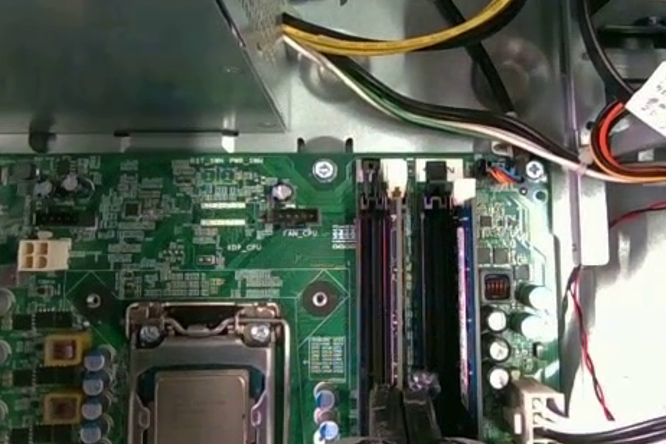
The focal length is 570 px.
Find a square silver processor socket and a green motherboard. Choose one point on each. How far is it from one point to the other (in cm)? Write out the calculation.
Square silver processor socket: at (201, 405), depth ≈ 18.2 cm
Green motherboard: at (130, 320), depth ≈ 18.7 cm
Difference across the image ≈ 3.6 cm
Depth difference = 18.7 - 18.2 = 0.5 cm
Total distance = √(difference across the image² + depth difference²) = √(3.6² + 0.5²) = 3.6 cm
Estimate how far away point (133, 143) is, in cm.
20.0
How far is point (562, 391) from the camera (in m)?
0.200
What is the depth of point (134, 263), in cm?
19.2
